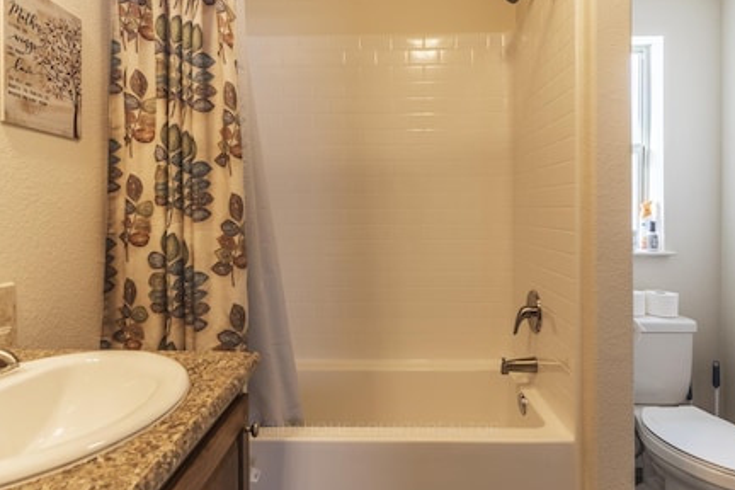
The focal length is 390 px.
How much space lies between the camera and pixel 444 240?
1.87 metres

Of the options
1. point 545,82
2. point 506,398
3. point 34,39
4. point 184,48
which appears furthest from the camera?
point 506,398

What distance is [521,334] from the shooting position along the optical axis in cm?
168

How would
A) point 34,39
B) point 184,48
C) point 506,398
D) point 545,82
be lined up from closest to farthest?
point 34,39
point 184,48
point 545,82
point 506,398

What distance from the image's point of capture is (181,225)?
3.74 feet

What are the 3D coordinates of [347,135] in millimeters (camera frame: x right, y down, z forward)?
(-91, -546, 1856)

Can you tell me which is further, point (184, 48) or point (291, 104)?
point (291, 104)

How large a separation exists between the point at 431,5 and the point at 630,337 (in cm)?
163

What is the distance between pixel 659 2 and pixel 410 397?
2.30 m

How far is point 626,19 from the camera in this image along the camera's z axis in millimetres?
948

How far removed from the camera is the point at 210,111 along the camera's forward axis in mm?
1117

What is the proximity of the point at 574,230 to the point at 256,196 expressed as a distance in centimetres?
97

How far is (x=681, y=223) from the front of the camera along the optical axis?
1884mm

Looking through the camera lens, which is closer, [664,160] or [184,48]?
[184,48]

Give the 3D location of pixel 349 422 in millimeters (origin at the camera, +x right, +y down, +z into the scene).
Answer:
(-76, 806, 1852)

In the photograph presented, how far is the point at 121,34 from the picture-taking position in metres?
1.11

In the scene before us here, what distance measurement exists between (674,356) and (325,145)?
1873 mm

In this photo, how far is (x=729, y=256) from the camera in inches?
71.9

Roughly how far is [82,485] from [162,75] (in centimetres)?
105

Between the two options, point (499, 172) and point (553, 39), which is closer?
point (553, 39)

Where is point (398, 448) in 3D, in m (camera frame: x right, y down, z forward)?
(0.09, 0.58, 1.16)

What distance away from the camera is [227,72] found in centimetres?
111

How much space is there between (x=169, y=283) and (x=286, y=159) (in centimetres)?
94
